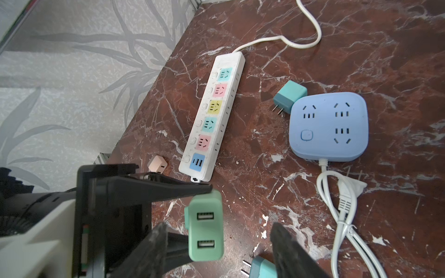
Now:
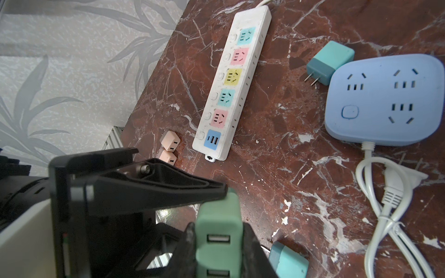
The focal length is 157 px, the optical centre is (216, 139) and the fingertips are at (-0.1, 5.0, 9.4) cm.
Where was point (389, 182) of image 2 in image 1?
[341, 191]
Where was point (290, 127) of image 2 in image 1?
[264, 149]
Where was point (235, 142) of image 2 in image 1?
[218, 164]
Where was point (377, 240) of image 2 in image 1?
[337, 243]
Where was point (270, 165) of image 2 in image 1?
[249, 183]
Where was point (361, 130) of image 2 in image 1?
[316, 149]
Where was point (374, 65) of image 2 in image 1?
[320, 99]
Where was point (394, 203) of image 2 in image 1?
[346, 208]
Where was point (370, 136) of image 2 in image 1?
[323, 154]
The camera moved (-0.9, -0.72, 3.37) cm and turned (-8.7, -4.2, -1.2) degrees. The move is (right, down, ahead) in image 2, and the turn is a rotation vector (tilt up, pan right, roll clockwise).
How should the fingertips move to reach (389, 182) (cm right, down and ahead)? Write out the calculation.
Match in image 1: (341, 191)
Lens distortion: small
With the camera's turn undone = (341, 191) rotated by (8.7, 4.2, 1.2) degrees = (354, 171)
Parallax in x = 354 - 389 = -35 px
Pixels from centre = 354 - 216 = 138 px
Depth = (focal length * move right - pixels from centre * move ahead) / parallax = (157 * (-0.9) - 138 * 3.37) / (-35) = (-141.3 - 465.06) / (-35) = -606.36 / (-35) = 17.3 cm
Right of the camera ≈ 19.1 cm
Down from the camera ≈ 4.4 cm
From the fingertips = (right, down, depth) - fingertips = (19.1, 4.4, 17.3) - (-0.1, 5.0, 9.4) = (19.2, -0.6, 7.9) cm
Between the fingers? no
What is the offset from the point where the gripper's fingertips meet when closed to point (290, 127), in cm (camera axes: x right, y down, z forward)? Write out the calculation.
Match in image 1: (264, 149)
Lens distortion: small
With the camera's turn undone = (264, 149) rotated by (8.7, 4.2, 1.2) degrees = (277, 126)
Parallax in x = 277 - 290 = -13 px
Pixels from centre = 277 - 216 = 61 px
Depth = (focal length * move right - pixels from centre * move ahead) / parallax = (157 * (-0.9) - 61 * 3.37) / (-13) = (-141.3 - 205.57) / (-13) = -346.87 / (-13) = 26.7 cm
Right of the camera = (x - centre x) * depth / focal length = (290 - 216) * 26.7 / 157 = 12.6 cm
Down from the camera = (y - centre y) * depth / focal length = (127 - 139) * 26.7 / 157 = -2.0 cm
From the fingertips = (right, down, depth) - fingertips = (12.6, -2.0, 26.7) - (-0.1, 5.0, 9.4) = (12.7, -7.0, 17.3) cm
Between the fingers? no
